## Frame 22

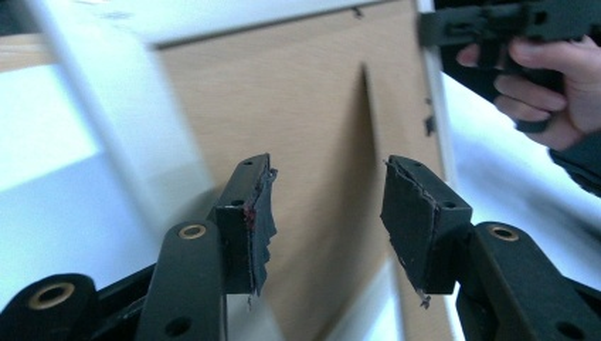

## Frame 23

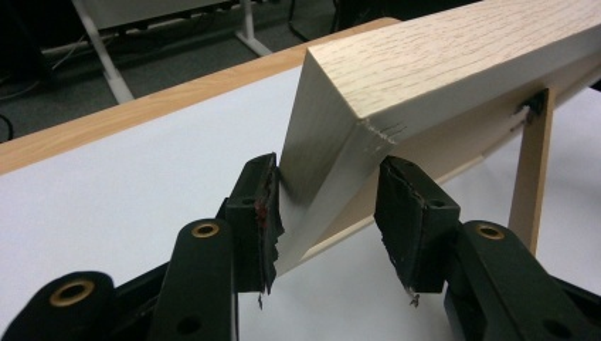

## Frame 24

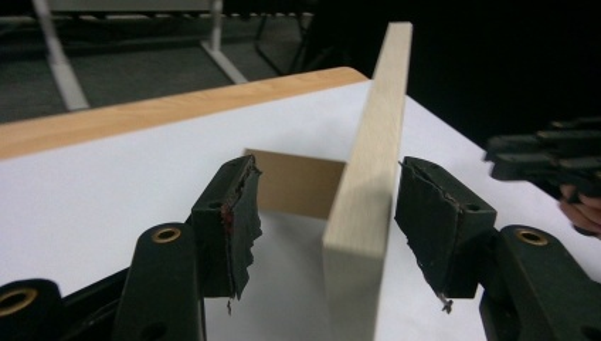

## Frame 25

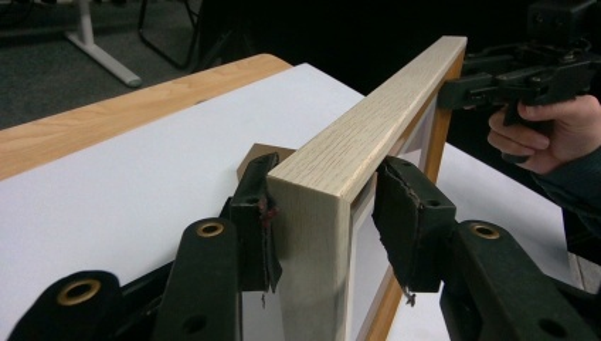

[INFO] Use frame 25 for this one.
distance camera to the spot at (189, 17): 1974 mm
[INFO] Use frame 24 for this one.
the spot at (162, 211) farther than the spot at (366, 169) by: 192 mm
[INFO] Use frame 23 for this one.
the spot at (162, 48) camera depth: 1793 mm
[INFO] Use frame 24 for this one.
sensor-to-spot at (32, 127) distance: 360 mm
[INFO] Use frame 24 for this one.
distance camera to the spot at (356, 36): 1439 mm
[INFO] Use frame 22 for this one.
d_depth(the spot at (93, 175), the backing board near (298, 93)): 67 mm
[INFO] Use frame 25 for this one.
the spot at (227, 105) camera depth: 418 mm
